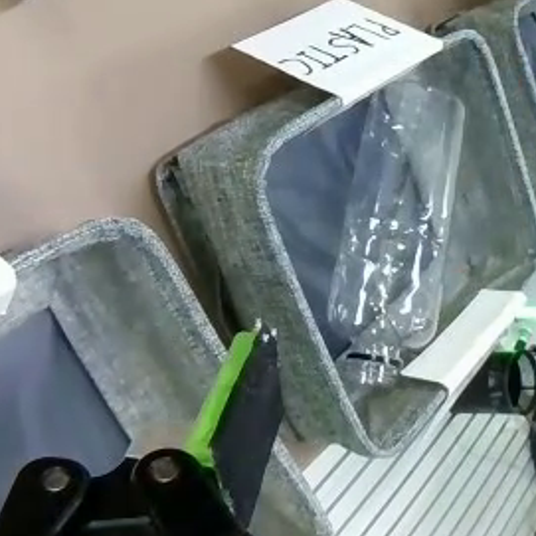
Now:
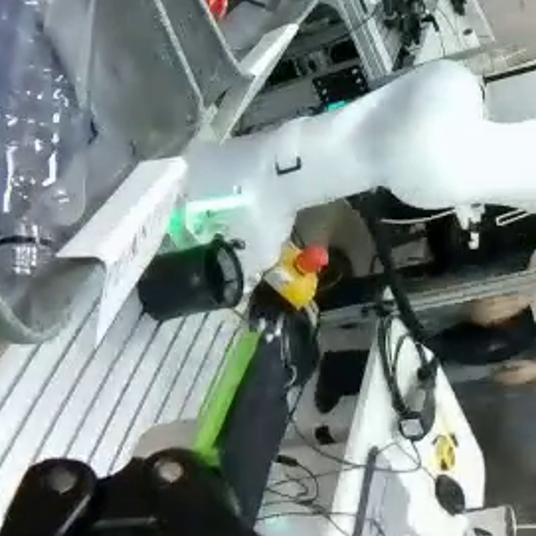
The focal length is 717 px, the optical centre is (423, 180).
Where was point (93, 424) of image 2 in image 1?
[376, 502]
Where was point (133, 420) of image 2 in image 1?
[412, 502]
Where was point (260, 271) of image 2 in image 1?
out of view
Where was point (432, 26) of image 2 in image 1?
out of view
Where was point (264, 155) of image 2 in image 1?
out of view
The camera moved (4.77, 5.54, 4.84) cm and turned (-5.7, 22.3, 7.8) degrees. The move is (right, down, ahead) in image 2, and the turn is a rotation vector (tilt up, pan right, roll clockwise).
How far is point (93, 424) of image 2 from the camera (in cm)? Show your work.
In image 1: (376, 502)
Lens distortion: too large to triangulate
Depth ≈ 65.1 cm
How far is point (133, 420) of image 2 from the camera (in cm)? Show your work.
In image 1: (412, 502)
Lens distortion: too large to triangulate
Depth ≈ 71.1 cm
